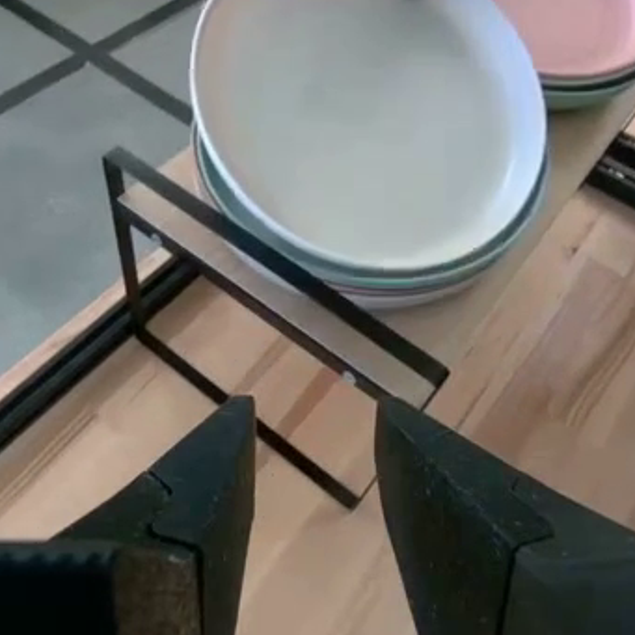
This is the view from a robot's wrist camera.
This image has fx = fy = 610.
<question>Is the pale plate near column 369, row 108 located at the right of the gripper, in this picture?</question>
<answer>yes</answer>
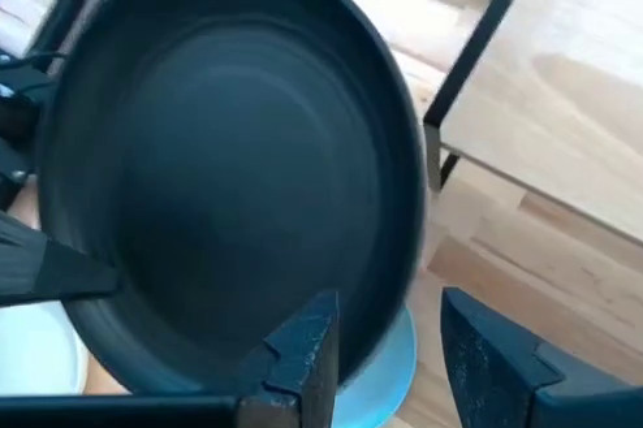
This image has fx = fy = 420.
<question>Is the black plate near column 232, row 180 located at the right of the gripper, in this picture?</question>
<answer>no</answer>
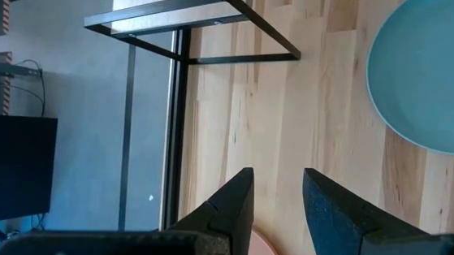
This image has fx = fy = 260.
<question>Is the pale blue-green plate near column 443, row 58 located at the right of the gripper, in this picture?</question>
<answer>yes</answer>
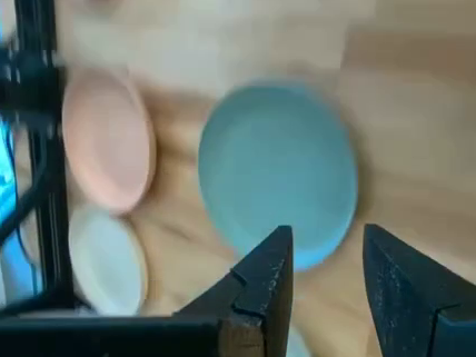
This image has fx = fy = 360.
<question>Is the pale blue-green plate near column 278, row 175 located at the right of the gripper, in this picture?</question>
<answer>no</answer>
